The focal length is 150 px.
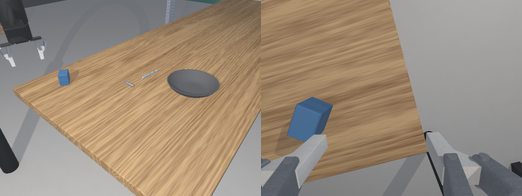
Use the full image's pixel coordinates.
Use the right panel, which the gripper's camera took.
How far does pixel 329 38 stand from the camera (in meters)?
0.188

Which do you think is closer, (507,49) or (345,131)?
(345,131)

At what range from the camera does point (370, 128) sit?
0.217 m

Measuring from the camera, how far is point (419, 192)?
1.065 metres

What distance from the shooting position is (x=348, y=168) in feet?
0.764

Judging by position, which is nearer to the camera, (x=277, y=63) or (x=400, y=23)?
(x=277, y=63)

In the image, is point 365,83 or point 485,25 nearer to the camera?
point 365,83

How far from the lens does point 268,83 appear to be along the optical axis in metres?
0.201

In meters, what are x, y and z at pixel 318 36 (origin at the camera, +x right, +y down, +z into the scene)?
(-0.089, -0.075, 0.188)

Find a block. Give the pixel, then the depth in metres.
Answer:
(309, 119), 0.173 metres

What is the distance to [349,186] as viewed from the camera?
3.448ft

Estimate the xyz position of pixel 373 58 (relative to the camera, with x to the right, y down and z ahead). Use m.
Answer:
(-0.022, -0.050, 0.194)

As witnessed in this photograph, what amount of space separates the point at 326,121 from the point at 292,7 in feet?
0.463

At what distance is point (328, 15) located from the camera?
0.182m

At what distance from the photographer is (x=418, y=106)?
916 mm

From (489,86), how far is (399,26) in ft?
2.001

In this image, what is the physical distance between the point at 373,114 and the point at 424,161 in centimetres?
91.7

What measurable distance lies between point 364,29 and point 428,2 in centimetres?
75.2
